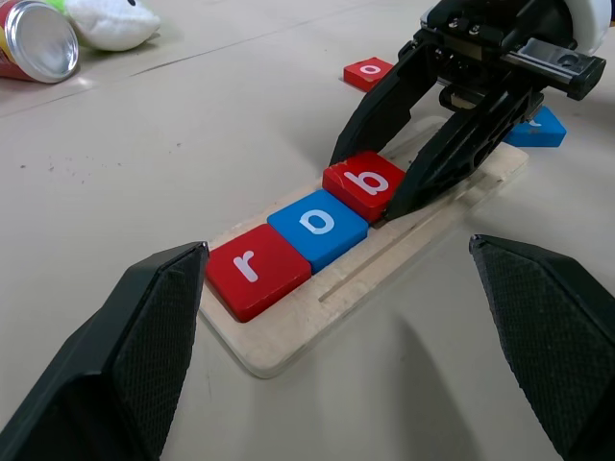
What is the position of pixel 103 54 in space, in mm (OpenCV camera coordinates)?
(-169, -145, 309)

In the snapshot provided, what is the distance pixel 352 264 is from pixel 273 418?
2.42 inches

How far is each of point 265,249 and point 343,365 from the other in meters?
0.052

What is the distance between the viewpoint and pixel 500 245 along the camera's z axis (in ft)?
0.298

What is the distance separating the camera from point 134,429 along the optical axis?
62 mm

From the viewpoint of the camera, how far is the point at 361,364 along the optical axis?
121 mm

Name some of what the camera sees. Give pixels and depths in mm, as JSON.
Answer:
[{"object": "loose red block", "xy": [367, 69], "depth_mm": 257}, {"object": "loose blue block", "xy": [537, 128], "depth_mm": 200}, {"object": "wooden tray", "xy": [422, 235], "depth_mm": 155}]

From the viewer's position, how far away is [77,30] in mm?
280

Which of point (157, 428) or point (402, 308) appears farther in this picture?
point (402, 308)

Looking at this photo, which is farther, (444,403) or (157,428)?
(444,403)

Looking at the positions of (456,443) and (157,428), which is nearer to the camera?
(157,428)

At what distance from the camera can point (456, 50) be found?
0.542 feet

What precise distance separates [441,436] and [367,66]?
0.757 feet

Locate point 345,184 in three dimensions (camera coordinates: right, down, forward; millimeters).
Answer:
(16, -19, 162)

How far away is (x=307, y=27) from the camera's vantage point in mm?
343

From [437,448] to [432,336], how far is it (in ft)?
0.116

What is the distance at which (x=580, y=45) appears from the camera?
0.517 ft

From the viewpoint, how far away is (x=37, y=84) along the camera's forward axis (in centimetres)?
27.3
